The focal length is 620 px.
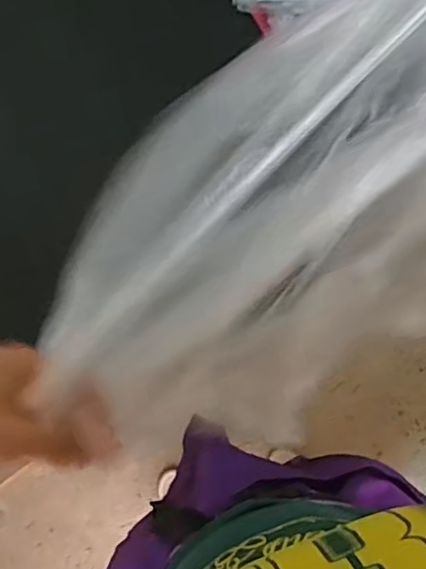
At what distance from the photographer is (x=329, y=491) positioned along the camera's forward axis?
0.49 m

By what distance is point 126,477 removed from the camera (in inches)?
53.73

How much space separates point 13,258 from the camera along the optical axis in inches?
23.62

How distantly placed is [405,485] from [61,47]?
1.698 feet

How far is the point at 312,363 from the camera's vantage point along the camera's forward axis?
402 mm

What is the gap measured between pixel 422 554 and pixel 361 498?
0.874 feet

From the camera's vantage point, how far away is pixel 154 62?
63.4 cm

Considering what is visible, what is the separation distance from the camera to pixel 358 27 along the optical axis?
11.55 inches

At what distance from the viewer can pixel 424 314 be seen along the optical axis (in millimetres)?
374

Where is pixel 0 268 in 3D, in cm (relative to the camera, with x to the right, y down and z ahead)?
(-19.9, -1.2, 59.2)

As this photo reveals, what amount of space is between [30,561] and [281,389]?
1.17 meters

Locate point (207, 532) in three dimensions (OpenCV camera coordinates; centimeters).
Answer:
(-0.3, 16.8, 40.4)

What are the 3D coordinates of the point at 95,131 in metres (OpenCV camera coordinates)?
(-0.114, -0.143, 0.630)

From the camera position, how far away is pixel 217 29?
0.65 meters

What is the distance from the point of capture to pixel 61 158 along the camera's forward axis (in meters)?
0.63
